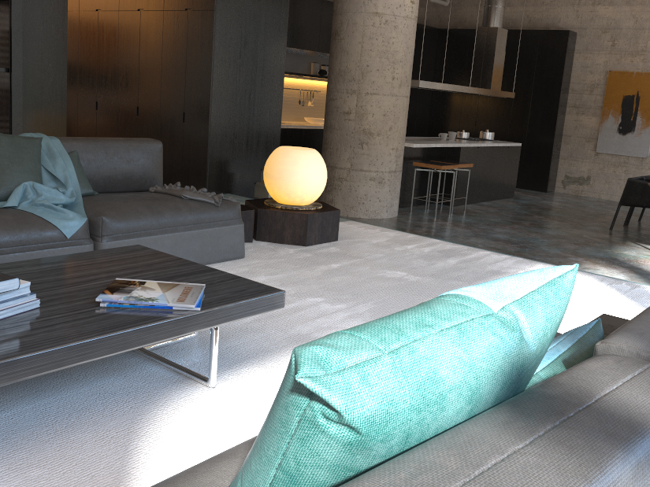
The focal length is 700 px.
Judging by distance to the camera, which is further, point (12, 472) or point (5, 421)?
point (5, 421)

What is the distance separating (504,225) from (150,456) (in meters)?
7.77

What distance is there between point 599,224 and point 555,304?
9.59 metres

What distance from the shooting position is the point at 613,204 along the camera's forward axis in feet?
40.2

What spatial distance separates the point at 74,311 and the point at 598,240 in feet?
25.1

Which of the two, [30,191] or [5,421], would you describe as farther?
[30,191]

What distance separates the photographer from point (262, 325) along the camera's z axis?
10.4 ft

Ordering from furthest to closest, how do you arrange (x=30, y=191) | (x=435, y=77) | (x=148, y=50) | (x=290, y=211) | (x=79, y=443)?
(x=435, y=77) > (x=148, y=50) > (x=290, y=211) > (x=30, y=191) > (x=79, y=443)

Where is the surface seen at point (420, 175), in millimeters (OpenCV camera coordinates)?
(1392, -989, 10146)

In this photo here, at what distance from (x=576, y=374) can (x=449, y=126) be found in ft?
45.2

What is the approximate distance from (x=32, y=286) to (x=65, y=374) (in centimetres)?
33

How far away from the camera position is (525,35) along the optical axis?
43.1ft

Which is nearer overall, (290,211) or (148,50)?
(290,211)

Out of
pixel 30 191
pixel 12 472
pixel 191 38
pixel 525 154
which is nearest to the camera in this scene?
pixel 12 472

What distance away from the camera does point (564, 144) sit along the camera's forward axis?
13322mm

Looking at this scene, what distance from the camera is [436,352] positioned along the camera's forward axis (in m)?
0.85

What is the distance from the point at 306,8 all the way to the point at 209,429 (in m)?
9.93

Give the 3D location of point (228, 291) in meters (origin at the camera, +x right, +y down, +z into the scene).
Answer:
(-0.35, 0.18, 2.57)

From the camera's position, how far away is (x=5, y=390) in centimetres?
232

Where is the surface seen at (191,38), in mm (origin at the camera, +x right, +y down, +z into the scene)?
(-1270, -1944, 6608)

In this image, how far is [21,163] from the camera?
11.7 ft

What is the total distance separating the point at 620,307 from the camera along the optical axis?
395 cm

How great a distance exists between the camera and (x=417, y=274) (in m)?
4.30
